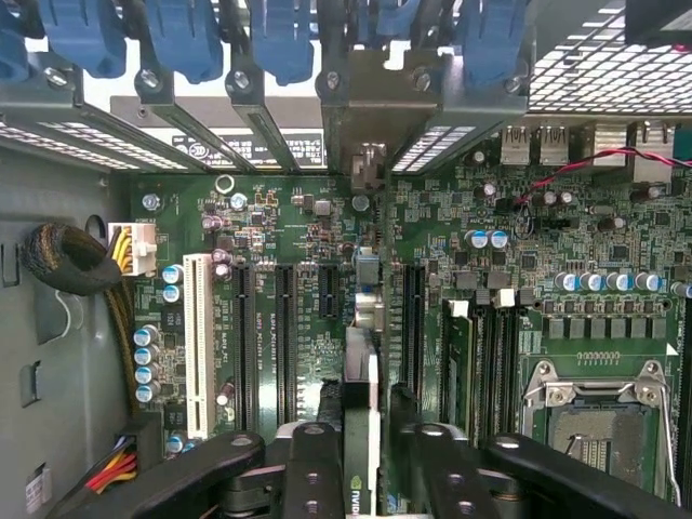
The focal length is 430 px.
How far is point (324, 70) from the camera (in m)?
0.094
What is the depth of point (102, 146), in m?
0.139
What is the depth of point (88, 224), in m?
0.183
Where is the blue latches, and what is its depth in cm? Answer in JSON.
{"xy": [178, 39], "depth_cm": 8.0}
